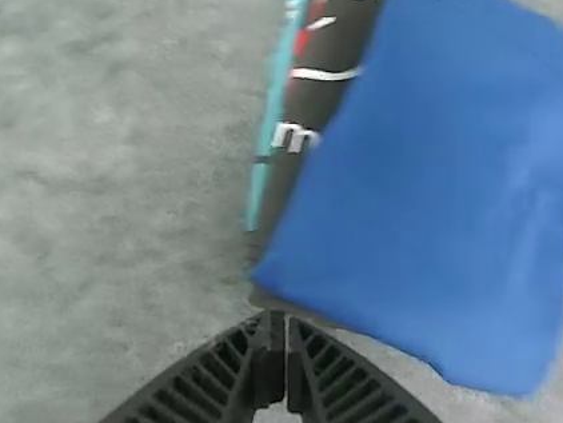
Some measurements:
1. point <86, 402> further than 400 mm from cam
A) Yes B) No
B
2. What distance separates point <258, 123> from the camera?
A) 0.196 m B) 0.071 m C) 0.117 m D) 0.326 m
D
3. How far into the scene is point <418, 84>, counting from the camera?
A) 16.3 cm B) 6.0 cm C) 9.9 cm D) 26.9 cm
D
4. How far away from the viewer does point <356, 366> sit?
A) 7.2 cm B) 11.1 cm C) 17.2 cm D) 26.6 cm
B
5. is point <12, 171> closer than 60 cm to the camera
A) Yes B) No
A
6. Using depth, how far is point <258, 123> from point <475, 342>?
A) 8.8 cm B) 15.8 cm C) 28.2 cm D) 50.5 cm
B
